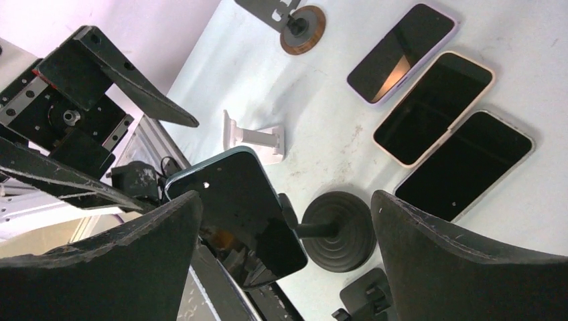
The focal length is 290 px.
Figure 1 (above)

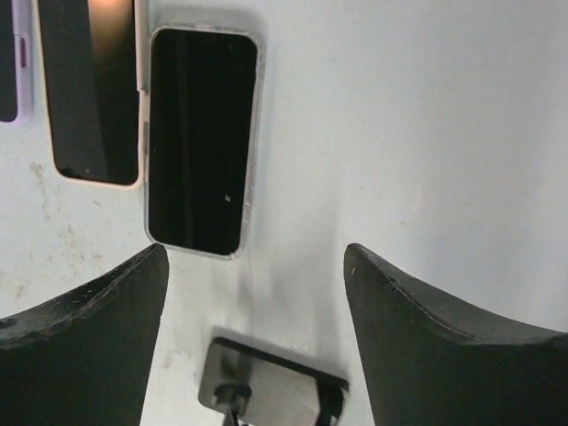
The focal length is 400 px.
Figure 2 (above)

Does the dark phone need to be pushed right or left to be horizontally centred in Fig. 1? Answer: left
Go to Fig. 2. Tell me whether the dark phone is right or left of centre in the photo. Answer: left
